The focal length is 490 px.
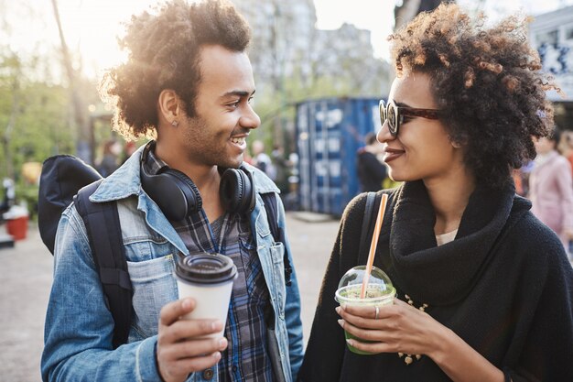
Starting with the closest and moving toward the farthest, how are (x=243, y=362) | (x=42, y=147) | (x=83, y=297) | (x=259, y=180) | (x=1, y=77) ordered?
(x=83, y=297) → (x=243, y=362) → (x=259, y=180) → (x=1, y=77) → (x=42, y=147)

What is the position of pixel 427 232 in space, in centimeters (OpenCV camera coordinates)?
(53, 16, 185)

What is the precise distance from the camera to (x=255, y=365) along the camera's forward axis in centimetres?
190

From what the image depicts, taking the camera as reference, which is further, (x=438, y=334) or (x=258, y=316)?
(x=258, y=316)

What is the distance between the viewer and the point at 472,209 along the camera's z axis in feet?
5.93

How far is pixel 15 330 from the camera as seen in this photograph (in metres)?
5.69

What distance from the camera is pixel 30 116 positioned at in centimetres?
2031

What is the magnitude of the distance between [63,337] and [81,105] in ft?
44.5

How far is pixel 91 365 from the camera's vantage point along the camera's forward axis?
152cm

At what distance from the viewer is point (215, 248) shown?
1914 mm

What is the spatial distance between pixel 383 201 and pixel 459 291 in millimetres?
417

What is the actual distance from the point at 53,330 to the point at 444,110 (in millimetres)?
1551

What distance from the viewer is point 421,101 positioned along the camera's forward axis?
6.11 feet

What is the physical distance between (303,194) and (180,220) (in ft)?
40.9

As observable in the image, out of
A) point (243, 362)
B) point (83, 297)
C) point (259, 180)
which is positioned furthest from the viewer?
point (259, 180)

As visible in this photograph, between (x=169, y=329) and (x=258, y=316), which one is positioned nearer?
(x=169, y=329)

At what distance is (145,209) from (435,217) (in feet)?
3.61

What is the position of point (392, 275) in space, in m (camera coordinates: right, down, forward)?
(0.41, 0.32, 1.89)

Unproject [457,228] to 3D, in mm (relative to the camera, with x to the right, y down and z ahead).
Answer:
(666, 146, 1915)

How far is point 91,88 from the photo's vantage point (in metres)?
23.6

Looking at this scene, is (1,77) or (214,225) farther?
(1,77)

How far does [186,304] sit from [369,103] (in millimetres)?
11410

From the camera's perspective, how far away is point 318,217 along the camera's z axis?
12.8 meters
